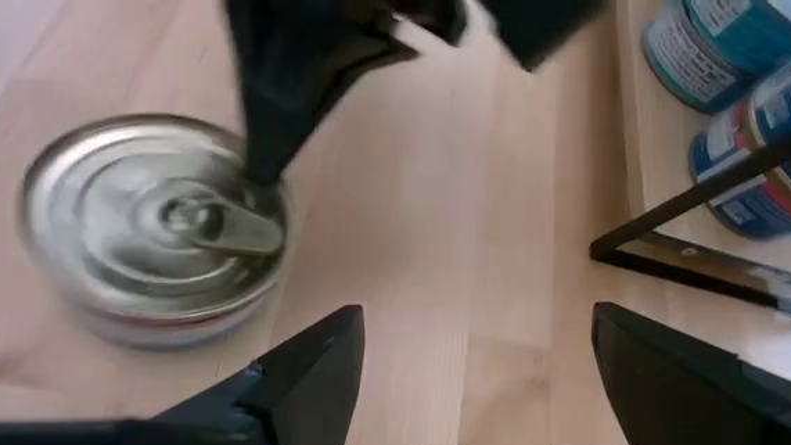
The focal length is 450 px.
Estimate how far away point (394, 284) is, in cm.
22.7
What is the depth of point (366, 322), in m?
0.217
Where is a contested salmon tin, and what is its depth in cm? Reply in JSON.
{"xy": [154, 234], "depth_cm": 16.3}
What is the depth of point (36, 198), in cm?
15.6
